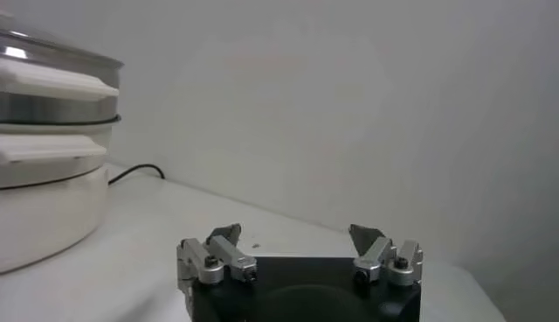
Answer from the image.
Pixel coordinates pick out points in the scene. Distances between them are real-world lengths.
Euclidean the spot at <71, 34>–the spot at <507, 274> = 40.3 inches.
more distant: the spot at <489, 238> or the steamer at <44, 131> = The spot at <489, 238>.
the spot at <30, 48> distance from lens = 9.2 inches.
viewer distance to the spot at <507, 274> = 19.1 inches.
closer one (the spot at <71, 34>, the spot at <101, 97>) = The spot at <101, 97>.
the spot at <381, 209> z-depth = 20.7 inches.
